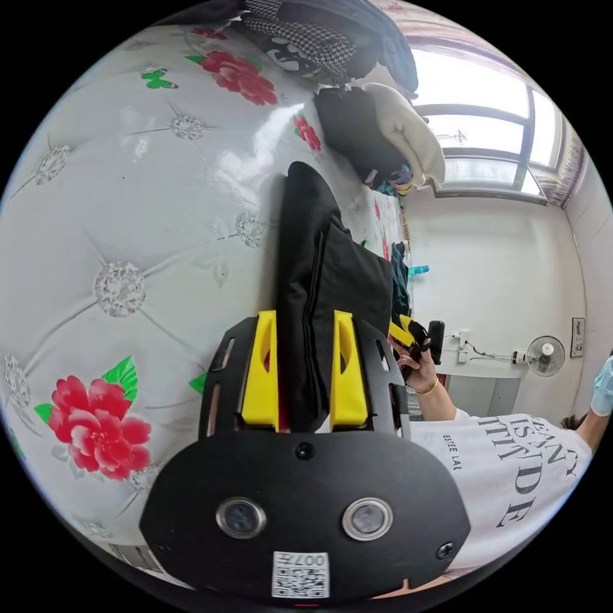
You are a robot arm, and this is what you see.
The spot at (189, 340) has a depth from the camera of 12.4 cm.
The spot at (410, 261) has a depth from the camera of 188.4 cm.
The spot at (204, 204) has a depth from the camera of 12.3 cm.
